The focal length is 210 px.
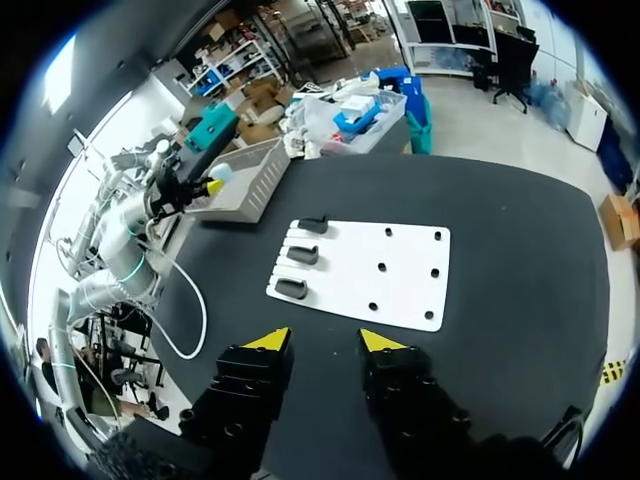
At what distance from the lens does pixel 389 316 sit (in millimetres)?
274

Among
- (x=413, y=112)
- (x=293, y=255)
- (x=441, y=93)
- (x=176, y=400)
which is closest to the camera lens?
(x=293, y=255)

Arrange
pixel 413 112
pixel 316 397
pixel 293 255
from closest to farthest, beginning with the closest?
pixel 316 397, pixel 293 255, pixel 413 112

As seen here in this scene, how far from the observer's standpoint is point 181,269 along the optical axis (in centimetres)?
56.2

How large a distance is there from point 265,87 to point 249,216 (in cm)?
281.9

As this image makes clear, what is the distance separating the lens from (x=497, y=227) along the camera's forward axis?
25.9 centimetres

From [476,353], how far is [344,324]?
0.664ft

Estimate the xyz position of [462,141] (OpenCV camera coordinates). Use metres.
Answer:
(1.095, -0.871, 1.245)

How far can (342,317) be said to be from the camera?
0.31 m

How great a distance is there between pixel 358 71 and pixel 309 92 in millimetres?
2562

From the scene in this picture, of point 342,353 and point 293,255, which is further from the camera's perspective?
point 293,255

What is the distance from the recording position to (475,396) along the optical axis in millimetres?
176

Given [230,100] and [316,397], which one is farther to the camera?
[230,100]

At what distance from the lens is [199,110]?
2.50 metres

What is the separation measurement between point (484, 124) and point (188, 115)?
13.704 ft

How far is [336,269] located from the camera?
0.34 metres

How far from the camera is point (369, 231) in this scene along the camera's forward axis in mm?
347

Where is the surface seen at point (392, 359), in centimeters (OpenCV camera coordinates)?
(3.5, 5.5, 9.3)

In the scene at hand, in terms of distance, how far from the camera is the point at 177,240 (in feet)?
7.70

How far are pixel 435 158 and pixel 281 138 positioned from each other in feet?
1.26

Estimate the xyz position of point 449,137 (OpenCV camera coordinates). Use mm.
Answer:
(1012, -921, 1309)

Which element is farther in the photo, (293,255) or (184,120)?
(184,120)

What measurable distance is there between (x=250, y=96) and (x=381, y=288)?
3087 millimetres
